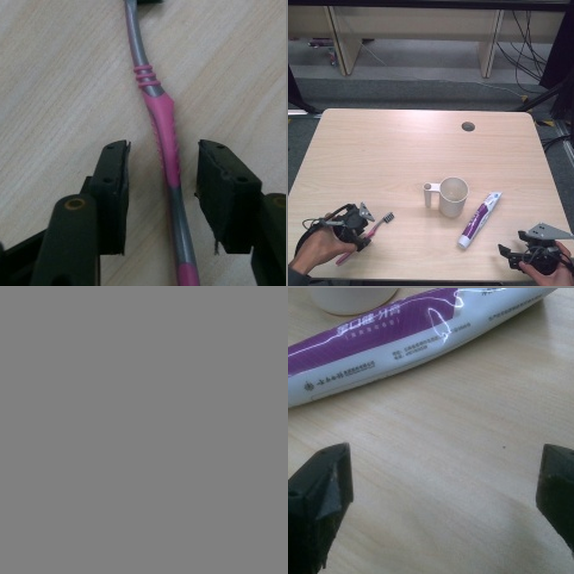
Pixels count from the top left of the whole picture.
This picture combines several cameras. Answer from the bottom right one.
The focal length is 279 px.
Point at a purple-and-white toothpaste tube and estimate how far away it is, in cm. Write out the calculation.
Location: (392, 337)
Opposite edges: (383, 305), (407, 368)
Apparent size = sqrt((407 - 383)^2 + (368 - 305)^2) = 67 px
Actual size: about 3.6 cm
Distance from the camera = focal length * actual size / apparent size = 279 * 3.6 / 67 = 15.0 cm
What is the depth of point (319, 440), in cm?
15.0
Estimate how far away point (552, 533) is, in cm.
11.4
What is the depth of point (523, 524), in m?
0.117
